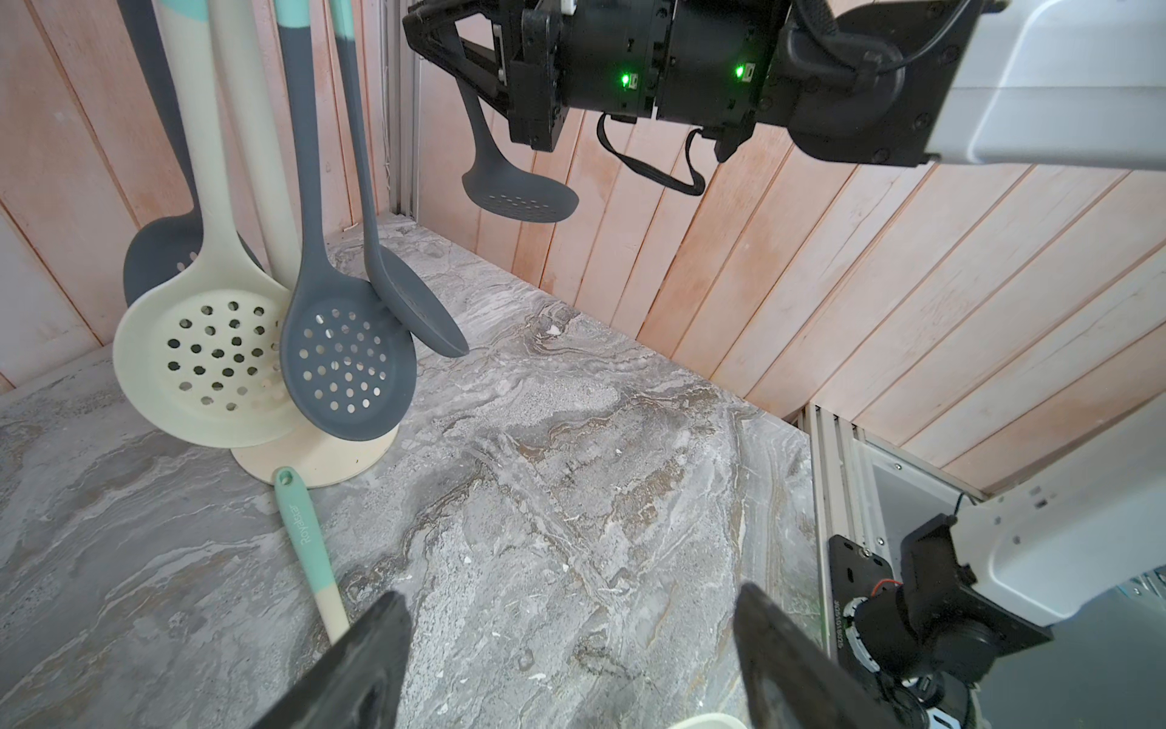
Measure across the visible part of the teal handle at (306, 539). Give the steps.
Actual span ≈ 10.3 cm
Endpoints: (282, 467), (323, 588)
Span in pixels = √((323 - 282)² + (588 - 467)²) = 128 px
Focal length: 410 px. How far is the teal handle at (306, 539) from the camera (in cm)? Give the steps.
Distance from the camera = focal length · actual span / span in pixels = 410 · 10.3 / 128 = 33.0 cm
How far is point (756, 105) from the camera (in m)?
0.22
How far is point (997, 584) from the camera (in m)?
0.29
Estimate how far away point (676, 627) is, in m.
0.35
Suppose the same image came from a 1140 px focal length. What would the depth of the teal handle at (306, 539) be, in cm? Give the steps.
Distance from the camera = focal length · actual span / span in pixels = 1140 · 10.3 / 128 = 91.7 cm
